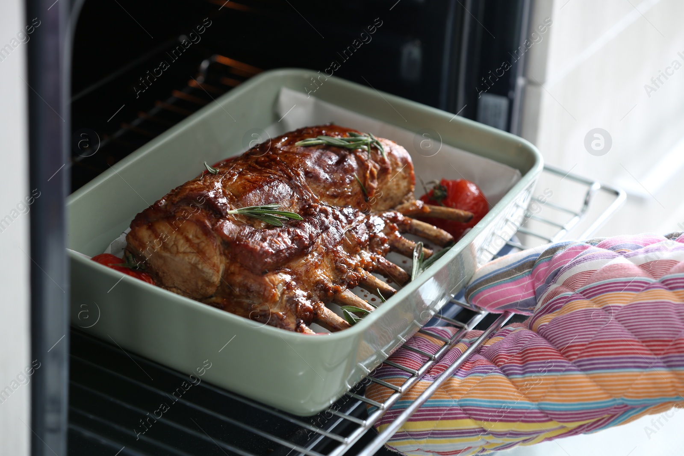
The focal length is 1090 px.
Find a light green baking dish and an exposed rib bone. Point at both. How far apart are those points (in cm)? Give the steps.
Light green baking dish: pixel (245, 339), depth ≈ 66.6 cm
Exposed rib bone: pixel (434, 211), depth ≈ 85.4 cm
Offset across the image ≈ 15.4 cm
Depth offset = 85.4 − 66.6 = 18.8 cm
Total distance = √(offset across the image² + depth offset²) = √(15.4² + 18.8²) = 24.3 cm
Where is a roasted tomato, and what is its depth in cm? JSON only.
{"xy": [457, 201], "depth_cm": 86.5}
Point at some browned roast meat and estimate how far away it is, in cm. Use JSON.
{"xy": [296, 246], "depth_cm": 73.8}
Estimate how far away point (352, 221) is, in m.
0.794
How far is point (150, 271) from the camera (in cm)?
73.9
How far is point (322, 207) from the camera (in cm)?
77.6
